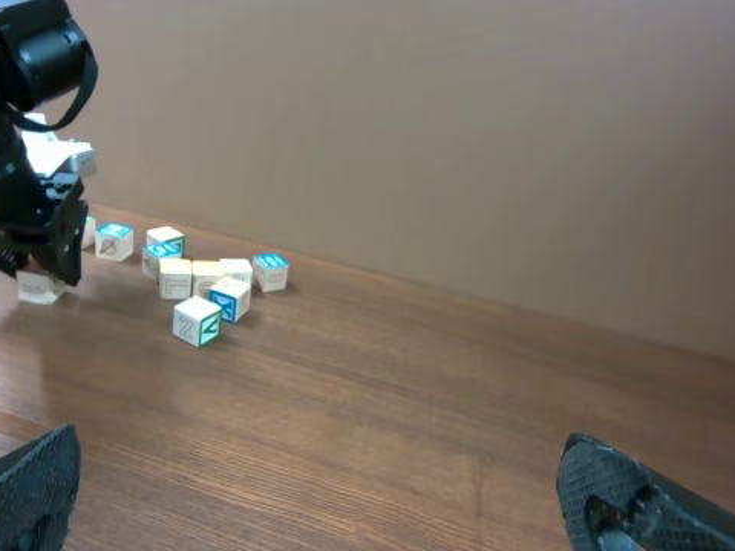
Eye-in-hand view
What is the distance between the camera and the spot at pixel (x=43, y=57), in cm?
Approximately 31.0 centimeters.
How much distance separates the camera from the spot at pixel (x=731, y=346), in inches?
Approximately 25.2 inches.
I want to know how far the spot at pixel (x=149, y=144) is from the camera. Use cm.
Approximately 61.6 centimeters.
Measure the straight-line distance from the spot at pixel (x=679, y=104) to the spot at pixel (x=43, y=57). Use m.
Approximately 0.583 meters.
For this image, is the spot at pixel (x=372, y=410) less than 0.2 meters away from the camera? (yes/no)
No.
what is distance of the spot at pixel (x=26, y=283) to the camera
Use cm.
Approximately 41.6 centimeters.
